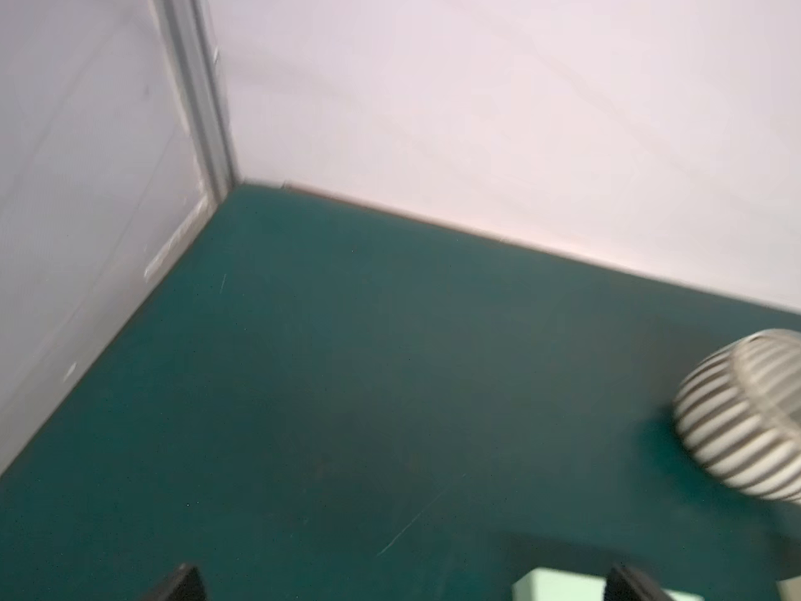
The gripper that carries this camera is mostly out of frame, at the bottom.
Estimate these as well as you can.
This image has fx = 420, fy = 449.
Checking alignment with the white ribbed mug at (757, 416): does the arm go left or right? Tell me briefly.
For the white ribbed mug, it's right.

What forward advance puts the fingertips level with the white ribbed mug? Tell me briefly.
Approx. 15 cm.

